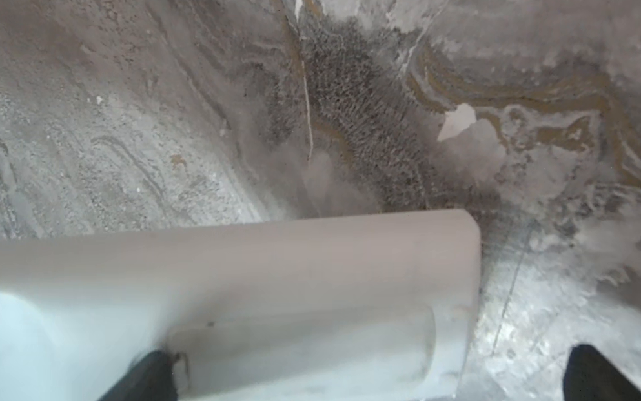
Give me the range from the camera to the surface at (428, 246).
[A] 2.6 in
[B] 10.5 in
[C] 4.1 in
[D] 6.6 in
C

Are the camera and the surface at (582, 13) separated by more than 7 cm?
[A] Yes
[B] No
A

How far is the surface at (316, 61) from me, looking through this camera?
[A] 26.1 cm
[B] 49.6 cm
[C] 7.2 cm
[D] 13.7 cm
D

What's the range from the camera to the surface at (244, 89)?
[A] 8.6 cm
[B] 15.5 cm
B

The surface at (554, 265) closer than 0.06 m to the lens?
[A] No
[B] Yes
A

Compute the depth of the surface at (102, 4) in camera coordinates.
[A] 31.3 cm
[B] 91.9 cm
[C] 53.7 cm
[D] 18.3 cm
D

